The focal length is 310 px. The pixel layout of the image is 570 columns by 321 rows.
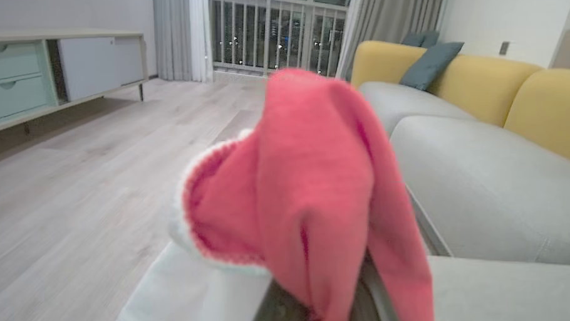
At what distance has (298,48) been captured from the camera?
4.107m

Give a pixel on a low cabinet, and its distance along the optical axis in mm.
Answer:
[17, 79], 1498 mm

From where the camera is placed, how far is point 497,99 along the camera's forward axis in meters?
1.629

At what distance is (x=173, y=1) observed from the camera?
3.468 metres

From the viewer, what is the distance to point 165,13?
3.514 metres

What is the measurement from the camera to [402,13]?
3567mm

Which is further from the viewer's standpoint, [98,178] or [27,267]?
[98,178]

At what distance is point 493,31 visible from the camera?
236.0 centimetres

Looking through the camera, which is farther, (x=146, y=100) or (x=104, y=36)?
(x=146, y=100)

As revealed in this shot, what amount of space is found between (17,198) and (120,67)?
1.302 meters

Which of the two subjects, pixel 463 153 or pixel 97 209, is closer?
pixel 463 153

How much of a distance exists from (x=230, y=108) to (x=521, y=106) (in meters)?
2.190

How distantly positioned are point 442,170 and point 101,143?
171.1 cm

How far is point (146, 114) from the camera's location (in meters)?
2.403

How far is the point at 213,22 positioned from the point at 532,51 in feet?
11.098

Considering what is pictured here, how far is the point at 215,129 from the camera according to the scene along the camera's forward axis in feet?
7.356

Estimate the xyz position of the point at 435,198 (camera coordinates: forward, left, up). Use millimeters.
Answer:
(1025, -518, -133)

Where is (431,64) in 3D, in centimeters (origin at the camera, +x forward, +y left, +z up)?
(242.1, -118.5, 77.8)
